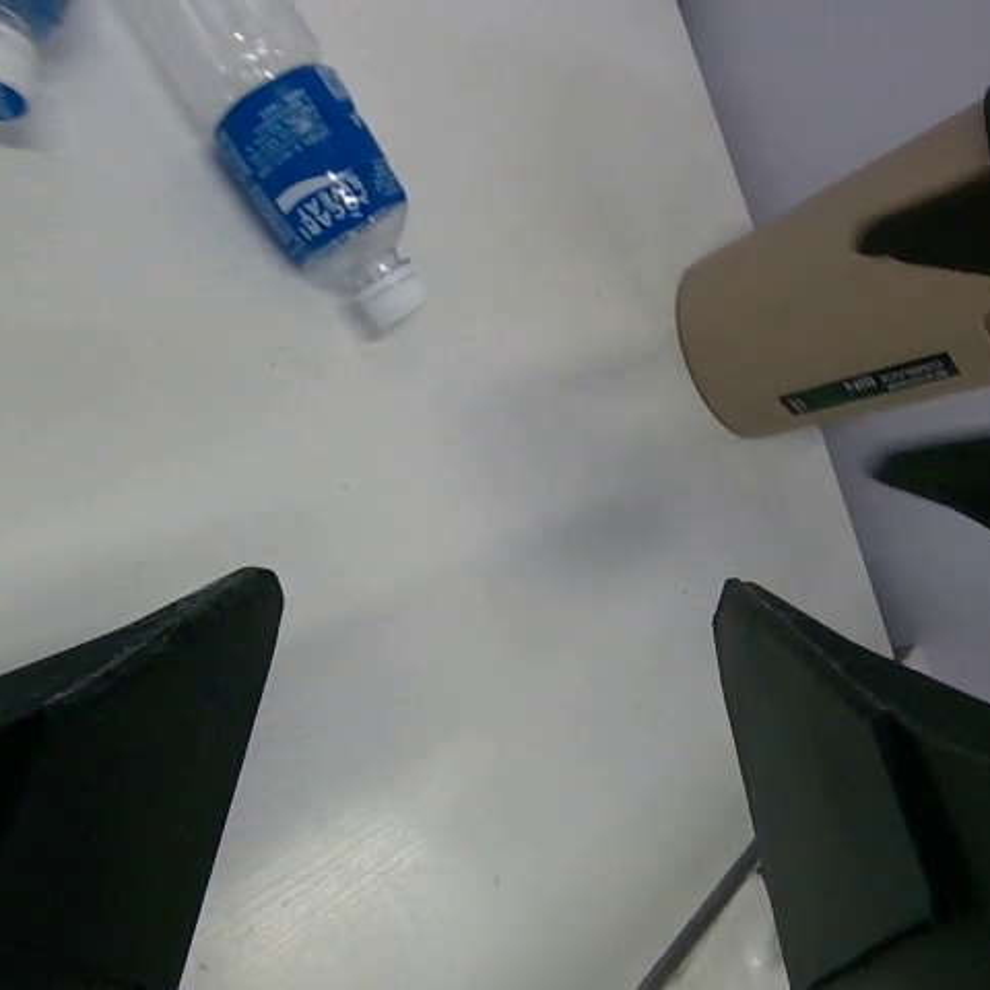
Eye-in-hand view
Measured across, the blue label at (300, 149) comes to six centimetres.
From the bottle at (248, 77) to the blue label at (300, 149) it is four centimetres.
